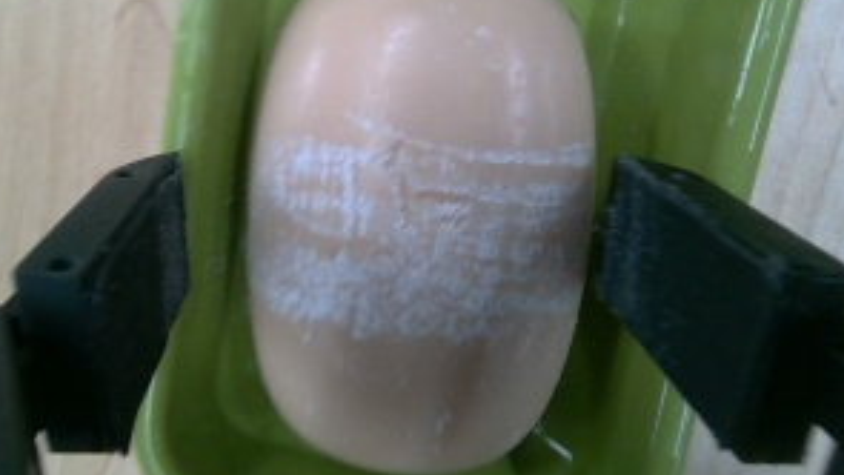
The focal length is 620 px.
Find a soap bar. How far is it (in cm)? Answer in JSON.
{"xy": [422, 170], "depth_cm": 8.3}
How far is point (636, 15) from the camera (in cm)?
10.9
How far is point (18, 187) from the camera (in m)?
0.144
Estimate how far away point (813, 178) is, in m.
0.122
